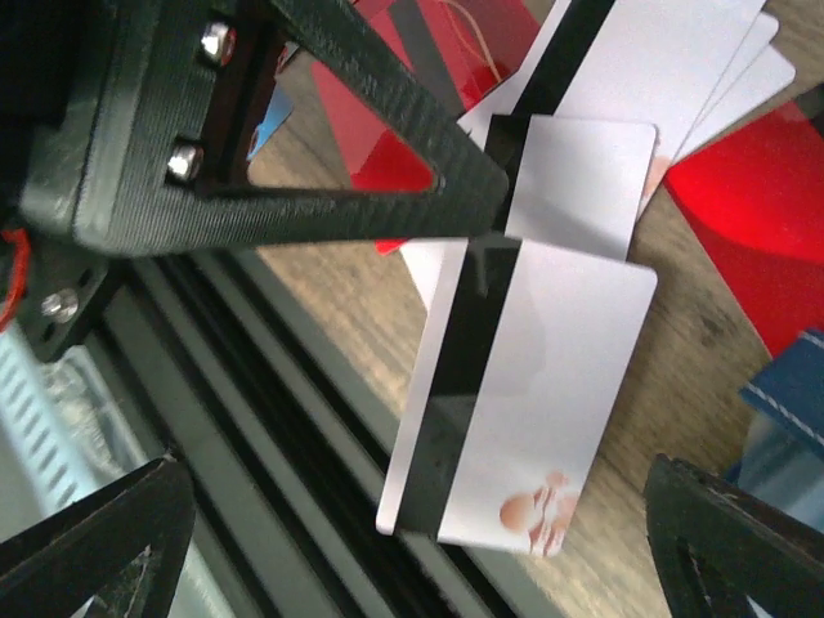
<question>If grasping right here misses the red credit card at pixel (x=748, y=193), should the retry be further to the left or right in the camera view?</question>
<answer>right</answer>
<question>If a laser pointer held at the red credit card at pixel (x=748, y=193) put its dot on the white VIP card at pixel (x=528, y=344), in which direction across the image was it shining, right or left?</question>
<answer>left</answer>
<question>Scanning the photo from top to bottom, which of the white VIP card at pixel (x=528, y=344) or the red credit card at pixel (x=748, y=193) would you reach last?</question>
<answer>the white VIP card</answer>
